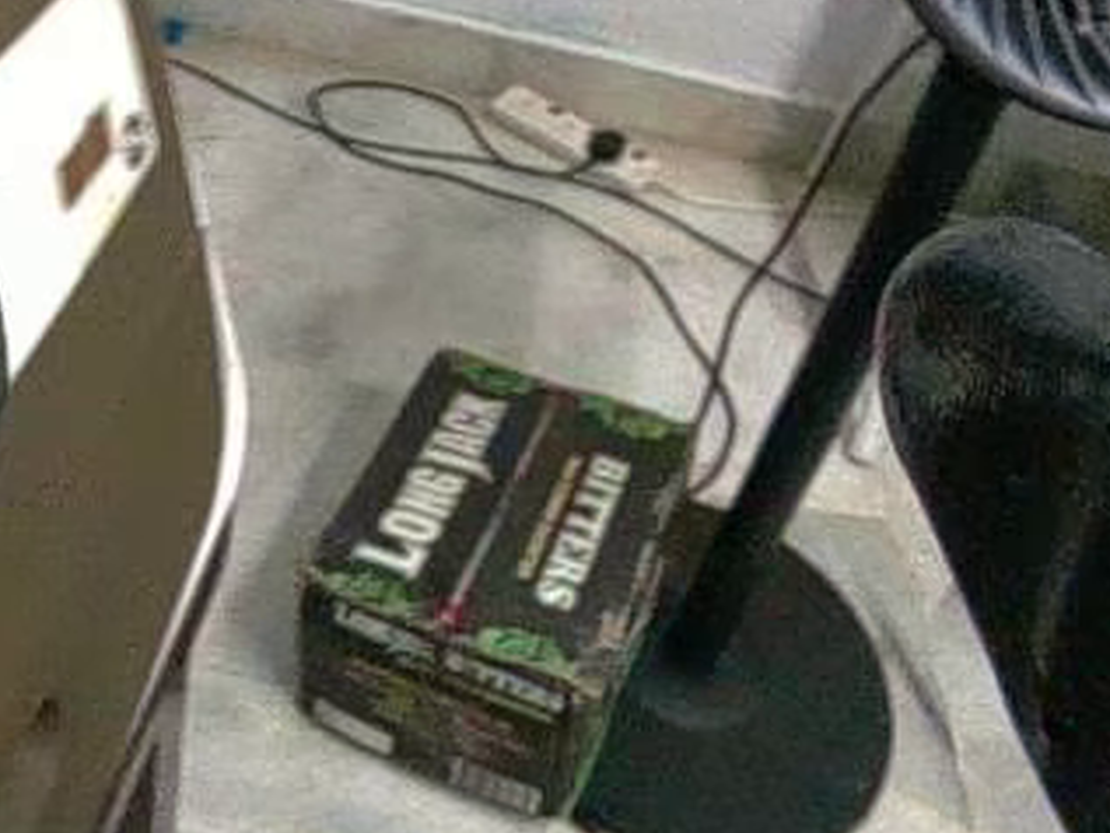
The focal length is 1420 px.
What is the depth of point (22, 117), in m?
0.27
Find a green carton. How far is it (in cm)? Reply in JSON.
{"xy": [491, 523], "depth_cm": 89.3}
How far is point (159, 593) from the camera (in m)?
0.35
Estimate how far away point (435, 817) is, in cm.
89.6
